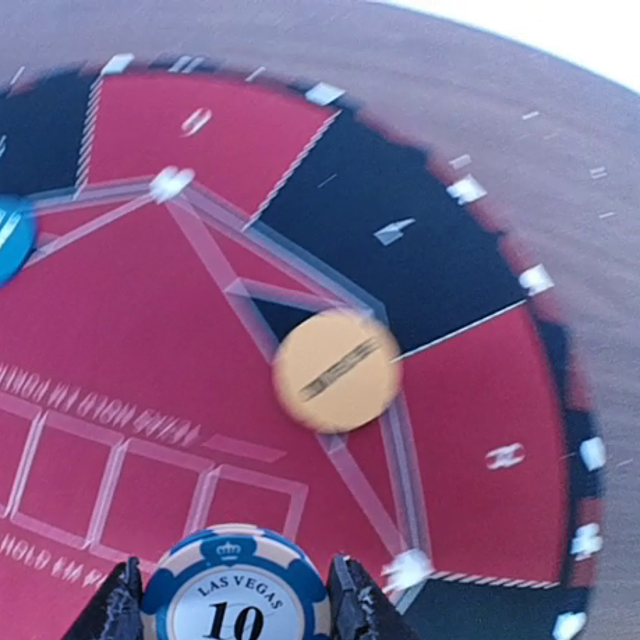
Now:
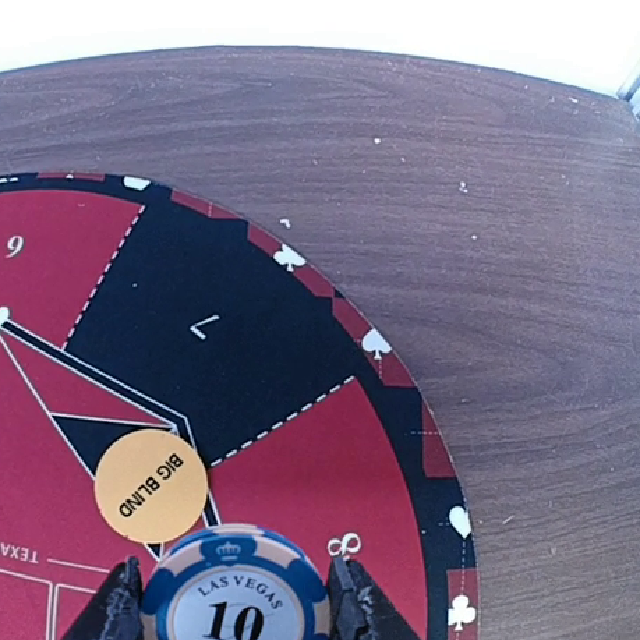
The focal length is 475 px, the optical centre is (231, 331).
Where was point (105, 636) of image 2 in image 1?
on the gripper
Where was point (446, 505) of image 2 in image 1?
[578, 438]
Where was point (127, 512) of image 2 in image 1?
[308, 396]
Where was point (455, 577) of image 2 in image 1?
[582, 507]
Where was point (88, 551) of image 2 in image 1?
[255, 437]
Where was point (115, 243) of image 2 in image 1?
[303, 141]
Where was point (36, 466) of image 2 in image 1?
[207, 338]
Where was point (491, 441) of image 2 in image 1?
[617, 389]
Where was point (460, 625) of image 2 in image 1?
[584, 554]
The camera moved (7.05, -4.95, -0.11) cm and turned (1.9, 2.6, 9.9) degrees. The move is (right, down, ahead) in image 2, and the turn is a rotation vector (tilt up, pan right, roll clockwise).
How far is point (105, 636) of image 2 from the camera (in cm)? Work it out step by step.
Same point in image 1: it moves with the camera, so can't triangulate
Depth by eye ~ 6.5 cm
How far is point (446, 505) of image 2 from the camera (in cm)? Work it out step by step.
Same point in image 1: (578, 438)
Lens distortion: too large to triangulate
Depth by eye ~ 18.4 cm
